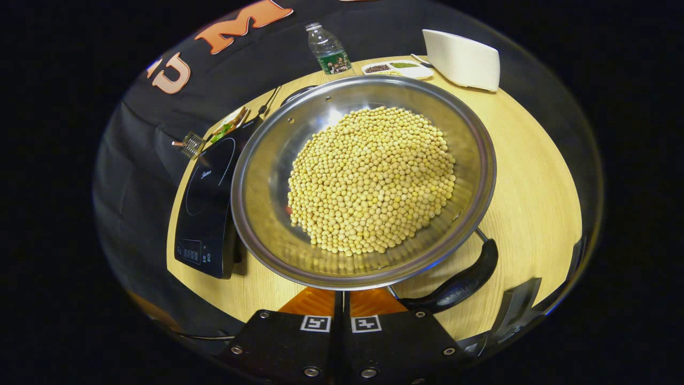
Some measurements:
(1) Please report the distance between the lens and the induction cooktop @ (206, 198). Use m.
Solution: 0.23 meters
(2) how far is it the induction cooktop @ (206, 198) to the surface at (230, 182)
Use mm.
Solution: 77 millimeters
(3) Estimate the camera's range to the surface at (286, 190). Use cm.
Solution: 21 centimeters
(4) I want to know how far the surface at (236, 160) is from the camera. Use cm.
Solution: 23 centimeters
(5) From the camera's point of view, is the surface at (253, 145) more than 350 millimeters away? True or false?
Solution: False
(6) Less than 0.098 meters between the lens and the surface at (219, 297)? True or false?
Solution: False
